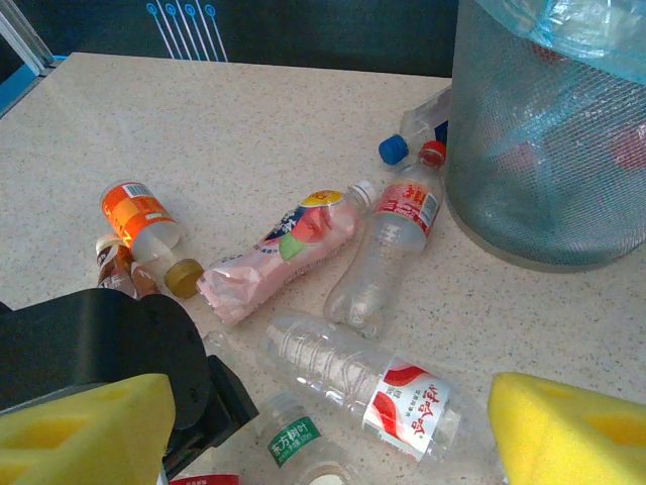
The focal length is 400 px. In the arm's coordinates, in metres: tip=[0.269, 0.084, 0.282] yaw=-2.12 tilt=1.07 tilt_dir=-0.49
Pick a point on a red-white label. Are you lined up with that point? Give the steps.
Red-white label: pixel (412, 408)
Spot straight below the gripper: (369, 483)
Error right in the image: about 0.035 m
Error up in the image: about 0.042 m
Image right, in the arm's axes = (cos(yaw), sin(yaw)) = (cos(-2.12), sin(-2.12)) = (-0.522, -0.853)
Image up, in the arm's axes = (-sin(yaw), cos(yaw)) = (0.853, -0.522)
Move = error right * image right + error up * image up = 0.035 * (-0.522, -0.853) + 0.042 * (0.853, -0.522) = (0.018, -0.052) m
Target = tip + move = (0.269, 0.084) + (0.018, -0.052) = (0.287, 0.032) m
Distance to move = sqrt(0.018^2 + (-0.052)^2) = 0.055 m
Lined up (within 0.02 m)? 0.055 >= 0.02, so no
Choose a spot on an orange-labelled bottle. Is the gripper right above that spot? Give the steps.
Orange-labelled bottle: pixel (141, 222)
Spot straight below the gripper: (369, 483)
Error right in the image: about -0.224 m
Error up in the image: about 0.238 m
Image right, in the arm's axes = (cos(yaw), sin(yaw)) = (cos(-2.12), sin(-2.12)) = (-0.522, -0.853)
Image up, in the arm's axes = (-sin(yaw), cos(yaw)) = (0.853, -0.522)
Move = error right * image right + error up * image up = -0.224 * (-0.522, -0.853) + 0.238 * (0.853, -0.522) = (0.320, 0.067) m
Target = tip + move = (0.269, 0.084) + (0.320, 0.067) = (0.589, 0.151) m
Distance to move = sqrt(0.320^2 + 0.067^2) = 0.327 m
Lined up (within 0.02 m)? 0.327 >= 0.02, so no
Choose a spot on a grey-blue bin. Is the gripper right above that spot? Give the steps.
Grey-blue bin: pixel (545, 152)
Spot straight below the gripper: (369, 483)
Error right in the image: about 0.146 m
Error up in the image: about 0.193 m
Image right, in the arm's axes = (cos(yaw), sin(yaw)) = (cos(-2.12), sin(-2.12)) = (-0.522, -0.853)
Image up, in the arm's axes = (-sin(yaw), cos(yaw)) = (0.853, -0.522)
Move = error right * image right + error up * image up = 0.146 * (-0.522, -0.853) + 0.193 * (0.853, -0.522) = (0.088, -0.225) m
Target = tip + move = (0.269, 0.084) + (0.088, -0.225) = (0.357, -0.141) m
Distance to move = sqrt(0.088^2 + (-0.225)^2) = 0.242 m
Lined up (within 0.02 m)? 0.242 >= 0.02, so no
